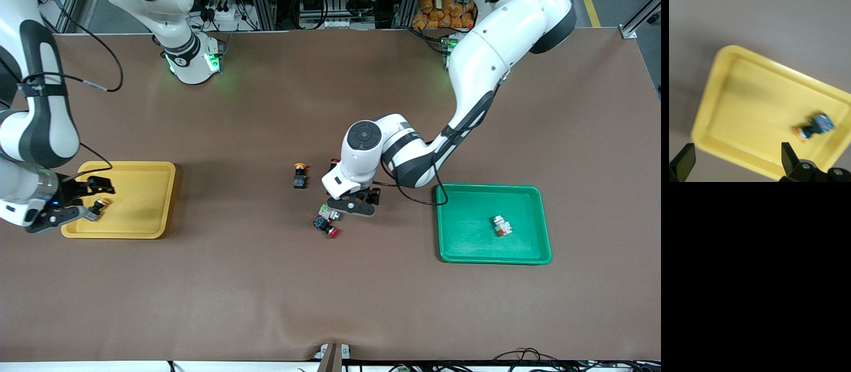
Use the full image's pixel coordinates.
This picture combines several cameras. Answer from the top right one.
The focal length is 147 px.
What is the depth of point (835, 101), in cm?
32.0
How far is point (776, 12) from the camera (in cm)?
28.0
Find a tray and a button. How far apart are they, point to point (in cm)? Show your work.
Tray: at (739, 95), depth ≈ 33.6 cm
Button: at (814, 128), depth ≈ 32.5 cm
Gap in the image plane ≈ 18.1 cm
Depth gap = 33.6 - 32.5 = 1.1 cm
Straight-line distance = sqrt(gap in the image plane^2 + depth gap^2) = sqrt(18.1^2 + 1.1^2) = 18.1 cm
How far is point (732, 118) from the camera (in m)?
0.356
